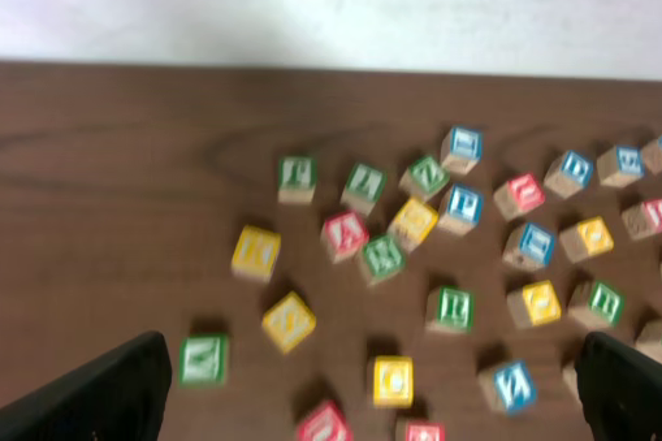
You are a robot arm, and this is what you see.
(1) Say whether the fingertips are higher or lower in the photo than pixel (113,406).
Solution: higher
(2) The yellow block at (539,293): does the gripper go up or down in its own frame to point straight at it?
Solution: down
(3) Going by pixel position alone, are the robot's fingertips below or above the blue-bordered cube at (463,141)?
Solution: below
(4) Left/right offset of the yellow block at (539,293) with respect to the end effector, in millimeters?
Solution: right: 147 millimeters
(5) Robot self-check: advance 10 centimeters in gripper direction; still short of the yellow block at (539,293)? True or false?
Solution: true
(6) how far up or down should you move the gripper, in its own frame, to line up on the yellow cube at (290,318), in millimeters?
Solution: down: 143 millimeters
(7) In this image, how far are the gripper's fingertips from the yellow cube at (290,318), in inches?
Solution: 9.3 inches
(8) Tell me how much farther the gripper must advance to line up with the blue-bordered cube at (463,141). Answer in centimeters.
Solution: 32.2 centimeters
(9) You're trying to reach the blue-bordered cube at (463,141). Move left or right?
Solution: right
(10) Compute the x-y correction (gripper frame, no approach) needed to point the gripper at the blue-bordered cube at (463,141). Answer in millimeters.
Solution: right: 90 millimeters, down: 49 millimeters
